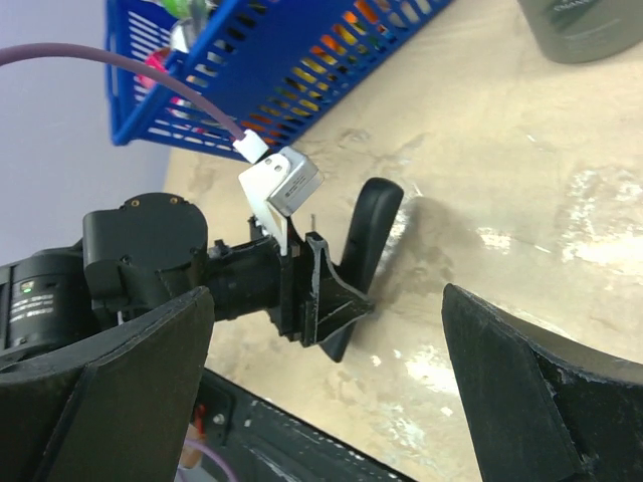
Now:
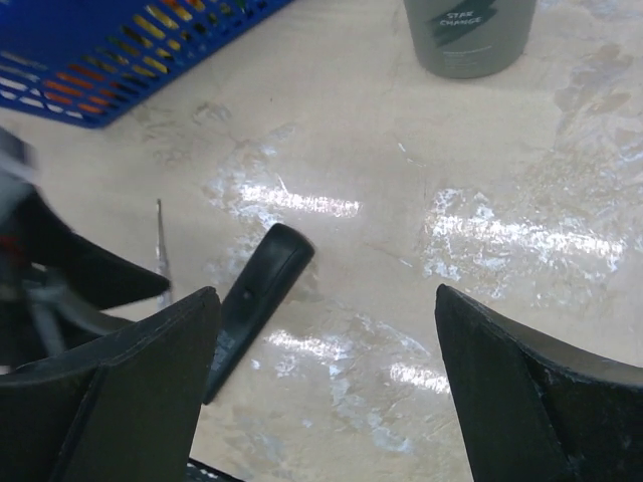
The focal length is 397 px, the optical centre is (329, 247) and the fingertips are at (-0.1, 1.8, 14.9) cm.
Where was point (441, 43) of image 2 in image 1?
[561, 28]
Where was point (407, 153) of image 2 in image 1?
[537, 142]
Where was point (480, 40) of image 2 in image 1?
[605, 15]
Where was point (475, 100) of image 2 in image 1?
[610, 78]
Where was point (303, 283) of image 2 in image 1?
[438, 276]
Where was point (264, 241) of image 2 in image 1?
[401, 241]
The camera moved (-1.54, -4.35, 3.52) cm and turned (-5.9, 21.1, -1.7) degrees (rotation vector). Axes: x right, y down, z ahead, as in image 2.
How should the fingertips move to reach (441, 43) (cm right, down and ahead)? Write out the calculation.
Match in image 1: (561, 28)
Lens distortion: small, but the point shifts too little to triangulate reliably
Depth: about 27.7 cm
Right of the camera: about 7.9 cm
Down from the camera: about -14.4 cm
From the fingertips = (right, down, depth) - fingertips = (7.9, -14.4, 27.7) - (-0.1, 1.8, 14.9) = (8.0, -16.2, 12.8) cm
If I closed now, would that point be between the fingertips? no
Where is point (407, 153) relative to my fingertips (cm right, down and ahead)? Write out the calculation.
Match in image 1: (537, 142)
Lens distortion: small
Corrected for the turn = (537, 142) rotated by (5.9, -21.1, 1.7) degrees = (381, 115)
Shift in y = 115 - 153 = -38 px
Pixels from centre = 115 - 247 = -132 px
Depth = (focal length * move down - pixels from centre * move ahead) / shift = (397 * (-4.35) - (-132) * 3.52) / (-38) = (-1726.95 - (-464.64)) / (-38) = -1262.31 / (-38) = 33.2 cm
Right of the camera = (x - centre x) * depth / focal length = (407 - 329) * 33.2 / 397 = 6.5 cm
Down from the camera = (y - centre y) * depth / focal length = (153 - 247) * 33.2 / 397 = -7.9 cm
From the fingertips = (right, down, depth) - fingertips = (6.5, -7.9, 33.2) - (-0.1, 1.8, 14.9) = (6.6, -9.7, 18.3) cm
If I closed now, would that point be between the fingertips? no
